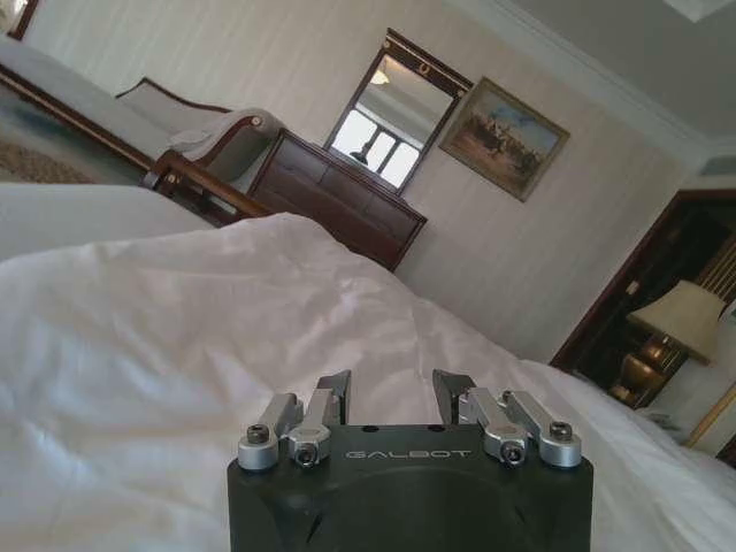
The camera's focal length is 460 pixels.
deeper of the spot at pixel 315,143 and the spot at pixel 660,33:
The spot at pixel 315,143
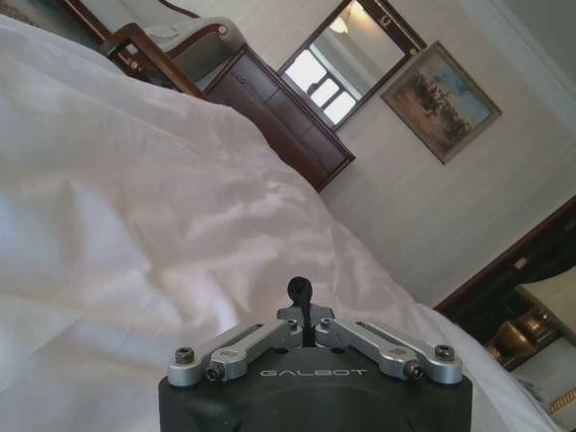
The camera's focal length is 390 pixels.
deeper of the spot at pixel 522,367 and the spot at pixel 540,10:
The spot at pixel 540,10
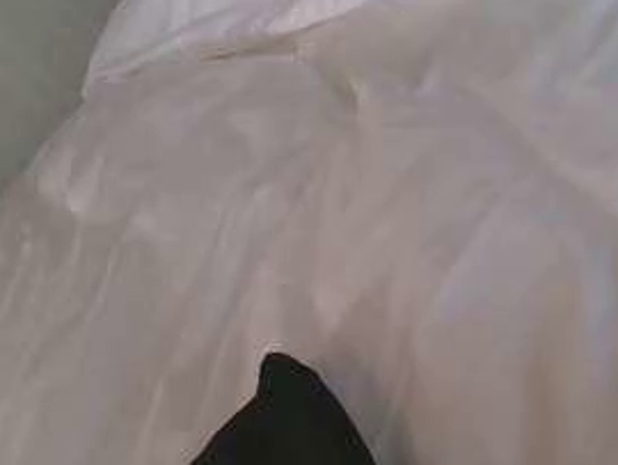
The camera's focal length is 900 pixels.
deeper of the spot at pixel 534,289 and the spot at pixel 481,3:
The spot at pixel 481,3
